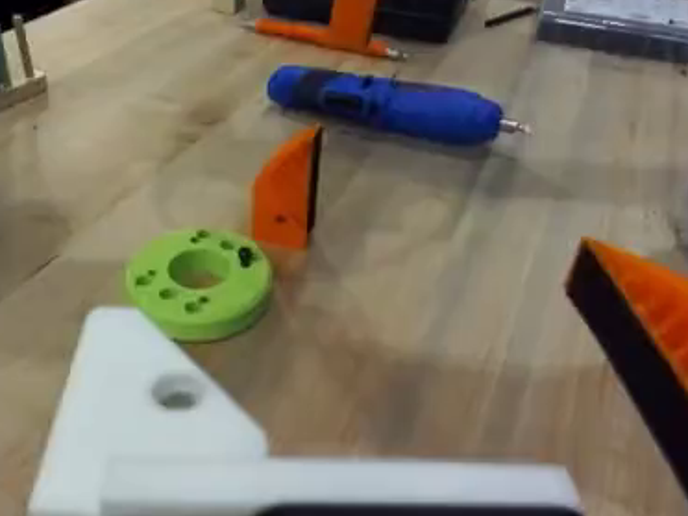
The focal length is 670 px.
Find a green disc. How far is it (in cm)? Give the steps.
Location: (198, 272)
Endpoints: (126, 285), (270, 285)
Size in the image = 270 - 126 = 144 px
Actual size ~ 8.6 cm
Distance from the camera = focal length * actual size / size in the image = 670 * 8.6 / 144 = 40.0 cm
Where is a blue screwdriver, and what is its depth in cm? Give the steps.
Location: (448, 115)
Endpoints: (267, 89), (528, 126)
Size in the image = sqrt((528 - 267)**2 + (126 - 89)**2) = 264 px
Actual size ~ 23.8 cm
Distance from the camera = focal length * actual size / size in the image = 670 * 23.8 / 264 = 60.4 cm
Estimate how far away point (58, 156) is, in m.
0.557
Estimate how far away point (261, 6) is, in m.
0.871
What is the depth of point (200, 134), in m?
0.591
